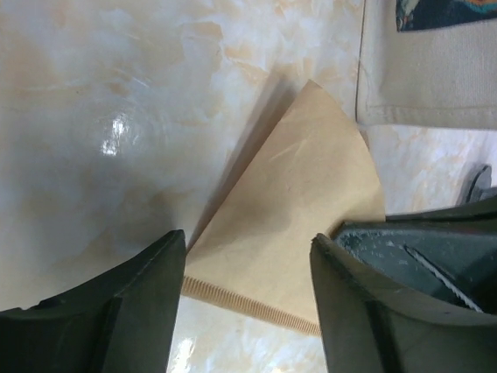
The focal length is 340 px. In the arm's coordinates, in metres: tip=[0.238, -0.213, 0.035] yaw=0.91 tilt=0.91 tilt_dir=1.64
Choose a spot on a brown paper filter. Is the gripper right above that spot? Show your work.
Brown paper filter: pixel (311, 179)
Spot straight below the gripper: (217, 229)
Error right in the image ~ 0.044 m
Error up in the image ~ 0.020 m
Image right, in the arm's axes = (cos(yaw), sin(yaw)) = (cos(0.91), sin(0.91)) = (0.614, 0.790)
Image up, in the arm's axes = (-sin(yaw), cos(yaw)) = (-0.790, 0.614)
Move = error right * image right + error up * image up = 0.044 * (0.614, 0.790) + 0.020 * (-0.790, 0.614) = (0.011, 0.047) m
Target = tip + move = (0.238, -0.213) + (0.011, 0.047) = (0.249, -0.166) m
Distance to move = sqrt(0.011**2 + 0.047**2) = 0.048 m
Lined up (within 0.02 m)? 0.048 >= 0.02, so no
